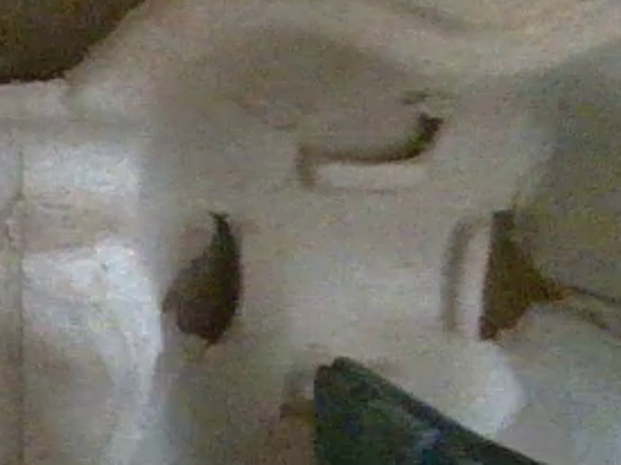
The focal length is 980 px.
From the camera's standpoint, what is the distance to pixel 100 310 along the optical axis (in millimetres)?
122

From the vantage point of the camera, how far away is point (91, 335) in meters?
0.122

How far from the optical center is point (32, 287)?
0.119 metres

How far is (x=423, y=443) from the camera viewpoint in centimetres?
11.4

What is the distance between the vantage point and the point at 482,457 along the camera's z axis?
10.8cm

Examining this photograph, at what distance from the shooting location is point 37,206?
120 mm
